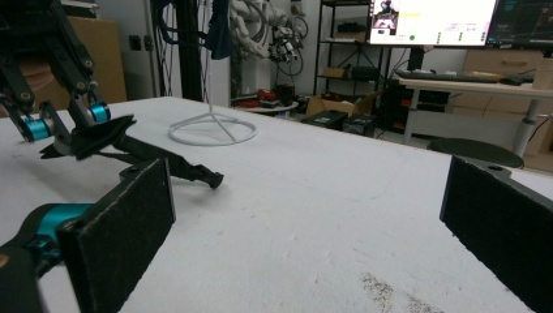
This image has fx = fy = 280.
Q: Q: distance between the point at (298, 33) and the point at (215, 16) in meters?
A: About 3.24 metres apart.
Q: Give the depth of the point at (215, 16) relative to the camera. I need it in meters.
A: It's about 0.33 metres away.
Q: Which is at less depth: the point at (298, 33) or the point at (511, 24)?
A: The point at (511, 24), I think.
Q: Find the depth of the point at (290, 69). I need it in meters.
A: Its depth is about 3.60 metres.
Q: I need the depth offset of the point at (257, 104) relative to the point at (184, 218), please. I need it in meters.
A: Close to 2.88 metres.
